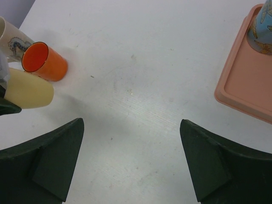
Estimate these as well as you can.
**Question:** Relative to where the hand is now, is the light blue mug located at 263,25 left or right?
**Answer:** Confirmed: right.

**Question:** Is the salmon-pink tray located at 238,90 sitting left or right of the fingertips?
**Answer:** Pretty sure it's right.

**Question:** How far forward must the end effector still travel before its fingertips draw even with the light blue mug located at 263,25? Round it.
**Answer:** Roughly 0.21 m ahead of the tips.

